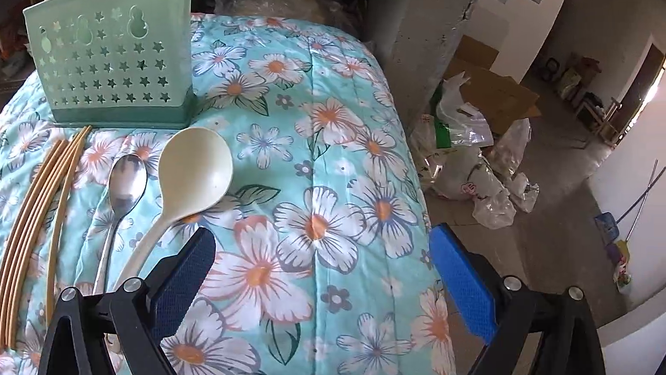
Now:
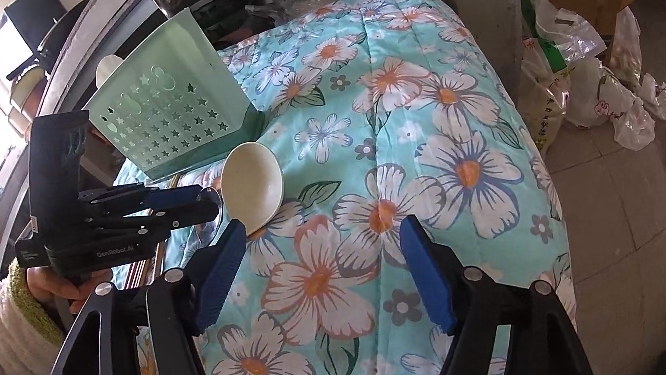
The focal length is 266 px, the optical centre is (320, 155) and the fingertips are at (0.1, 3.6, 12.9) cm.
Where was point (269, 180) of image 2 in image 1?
[217, 172]
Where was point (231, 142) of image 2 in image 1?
[163, 115]
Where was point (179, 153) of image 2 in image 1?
[102, 105]
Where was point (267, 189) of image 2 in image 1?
[211, 179]
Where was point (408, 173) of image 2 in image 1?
[340, 198]
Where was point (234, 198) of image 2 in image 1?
[169, 177]
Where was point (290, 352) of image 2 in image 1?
[232, 337]
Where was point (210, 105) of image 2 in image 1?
[167, 71]
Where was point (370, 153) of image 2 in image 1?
[308, 173]
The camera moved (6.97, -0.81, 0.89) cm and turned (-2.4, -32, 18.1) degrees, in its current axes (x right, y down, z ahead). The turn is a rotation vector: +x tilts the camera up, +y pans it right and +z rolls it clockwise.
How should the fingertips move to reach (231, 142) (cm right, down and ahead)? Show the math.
Match in image 1: (163, 115)
Lens distortion: too large to triangulate
Depth by eye ≈ 24.8 cm
Right of the camera ≈ -8.6 cm
Down from the camera ≈ -1.2 cm
Offset = (right, down, depth) - fingertips = (-8.6, -1.2, 24.8) - (0.1, 3.6, 12.9) = (-8.7, -4.8, 11.9) cm
Between the fingers? no
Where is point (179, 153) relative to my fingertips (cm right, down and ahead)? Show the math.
Match in image 1: (102, 105)
Lens distortion: too large to triangulate
Depth by eye ≈ 26.4 cm
Right of the camera ≈ -15.6 cm
Down from the camera ≈ -0.2 cm
Offset = (right, down, depth) - fingertips = (-15.6, -0.2, 26.4) - (0.1, 3.6, 12.9) = (-15.7, -3.8, 13.5) cm
Between the fingers? no
